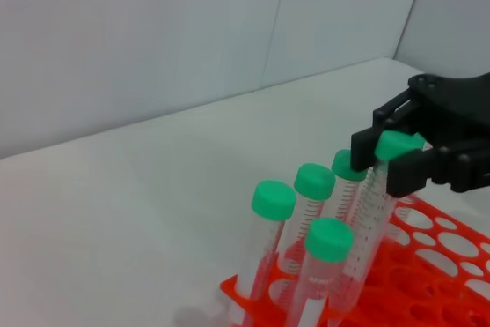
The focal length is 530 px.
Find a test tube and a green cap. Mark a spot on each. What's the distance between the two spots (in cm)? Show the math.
Test tube: at (274, 199), depth ≈ 25.1 cm
Green cap: at (329, 239), depth ≈ 23.3 cm
Difference across the image ≈ 2.9 cm
Depth difference = 25.1 - 23.3 = 1.8 cm
Straight-line distance = sqrt(difference across the image^2 + depth difference^2) = sqrt(2.9^2 + 1.8^2) = 3.4 cm
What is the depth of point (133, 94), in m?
0.53
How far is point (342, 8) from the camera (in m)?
0.76
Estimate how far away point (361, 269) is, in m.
0.30
